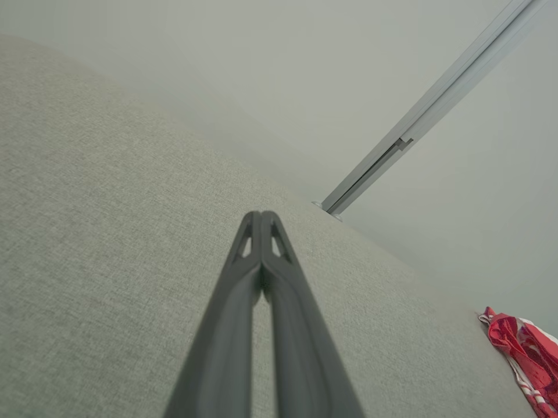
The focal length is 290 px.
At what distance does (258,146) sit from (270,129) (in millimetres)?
52

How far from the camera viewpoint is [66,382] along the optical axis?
136 millimetres

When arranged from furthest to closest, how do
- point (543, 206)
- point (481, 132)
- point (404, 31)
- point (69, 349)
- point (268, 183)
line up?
point (543, 206)
point (481, 132)
point (404, 31)
point (268, 183)
point (69, 349)

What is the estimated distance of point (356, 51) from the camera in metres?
0.579

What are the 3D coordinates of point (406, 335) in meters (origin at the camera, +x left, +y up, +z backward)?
(-0.140, -0.140, -0.321)

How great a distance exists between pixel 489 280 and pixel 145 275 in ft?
3.208

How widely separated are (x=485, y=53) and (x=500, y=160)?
247 mm

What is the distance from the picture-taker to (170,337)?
0.178 m

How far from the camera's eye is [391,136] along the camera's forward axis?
0.666m

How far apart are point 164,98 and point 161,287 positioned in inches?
23.85

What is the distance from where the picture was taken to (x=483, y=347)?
16.92 inches

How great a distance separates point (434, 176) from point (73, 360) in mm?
760

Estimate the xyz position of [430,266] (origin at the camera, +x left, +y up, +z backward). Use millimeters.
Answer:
(-442, -169, -850)

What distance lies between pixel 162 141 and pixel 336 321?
273 millimetres

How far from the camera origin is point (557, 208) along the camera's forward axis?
2.322 feet

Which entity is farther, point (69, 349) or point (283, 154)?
point (283, 154)

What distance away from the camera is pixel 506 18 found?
20.71 inches

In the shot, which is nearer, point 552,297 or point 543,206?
point 543,206

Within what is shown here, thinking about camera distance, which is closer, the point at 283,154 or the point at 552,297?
the point at 283,154

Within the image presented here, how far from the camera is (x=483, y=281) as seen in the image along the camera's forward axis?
85.4cm

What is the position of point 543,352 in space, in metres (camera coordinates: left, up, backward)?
(-0.404, -0.220, -0.436)

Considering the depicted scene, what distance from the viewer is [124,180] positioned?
0.246m

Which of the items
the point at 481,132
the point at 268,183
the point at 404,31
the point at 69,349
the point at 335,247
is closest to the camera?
the point at 69,349
